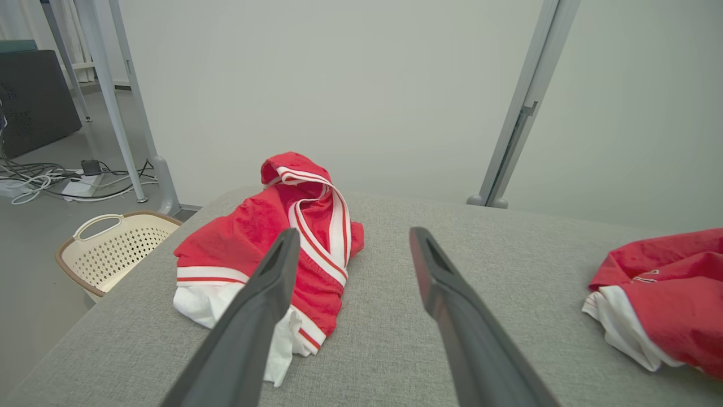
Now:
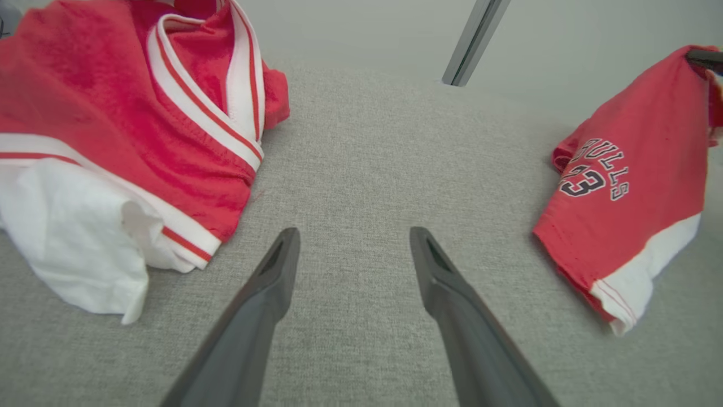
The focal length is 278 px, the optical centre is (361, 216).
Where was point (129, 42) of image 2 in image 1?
[281, 216]
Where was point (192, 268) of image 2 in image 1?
[309, 353]
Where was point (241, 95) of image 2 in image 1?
[337, 240]
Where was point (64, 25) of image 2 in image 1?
[252, 211]
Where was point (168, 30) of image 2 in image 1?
[301, 208]
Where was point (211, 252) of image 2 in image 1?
[320, 343]
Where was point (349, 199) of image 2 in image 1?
[406, 308]
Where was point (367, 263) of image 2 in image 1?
[421, 356]
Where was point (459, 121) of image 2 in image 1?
[489, 241]
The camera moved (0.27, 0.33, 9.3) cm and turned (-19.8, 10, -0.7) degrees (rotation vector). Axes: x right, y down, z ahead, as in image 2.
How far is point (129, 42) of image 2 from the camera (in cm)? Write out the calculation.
Match in image 1: (281, 216)
Lens distortion: too large to triangulate
Estimated depth ~ 13.5 cm
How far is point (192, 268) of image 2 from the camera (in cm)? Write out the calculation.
Match in image 1: (309, 353)
Lens distortion: small
With the camera's turn undone = (309, 353) rotated by (19.8, -10, 0.7) degrees = (263, 250)
Shift in x = 263 - 192 = 71 px
Pixels from centre = 263 - 361 = -98 px
Depth = (focal length * move right - pixels from centre * move ahead) / shift = (278 * 0.27 - (-98) * 9.3) / 71 = (75.06 - (-911.4)) / 71 = 986.46 / 71 = 13.9 cm
